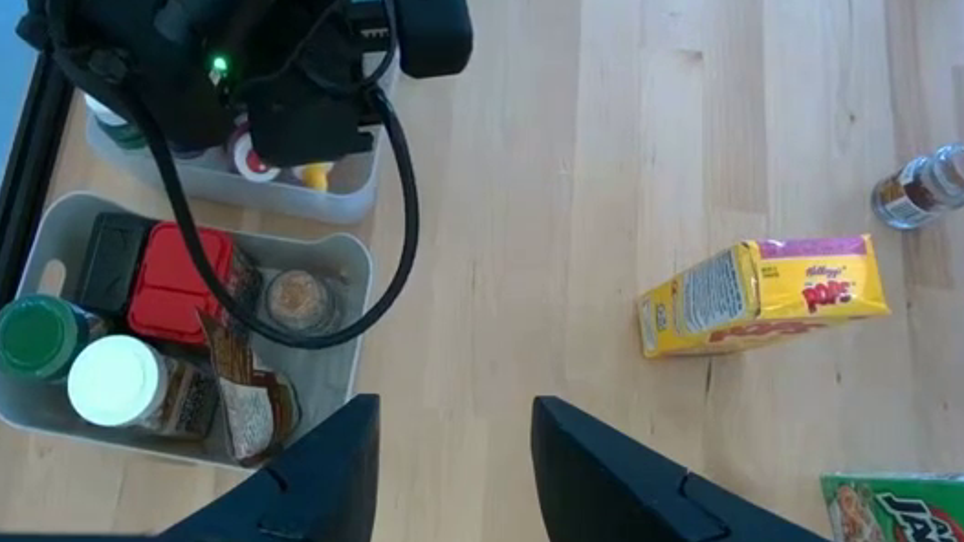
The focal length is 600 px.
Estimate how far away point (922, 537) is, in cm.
30.9
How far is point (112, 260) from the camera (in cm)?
33.0
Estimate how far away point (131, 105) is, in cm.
20.5
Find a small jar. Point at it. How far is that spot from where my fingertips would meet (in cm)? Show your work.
Where the fingertips would meet: at (454, 421), depth ≈ 11.0 cm
Small jar: at (933, 185), depth ≈ 38.4 cm
Ahead = object depth − fingertip depth = 38.4 − 11.0 = 27.4 cm
Right of the fingertips ≈ 33.9 cm
Down from the fingertips ≈ -10.5 cm
Distance = √(ahead² + right² + down²) = √(27.4² + 33.9² + (-10.5)²) = 44.8 cm
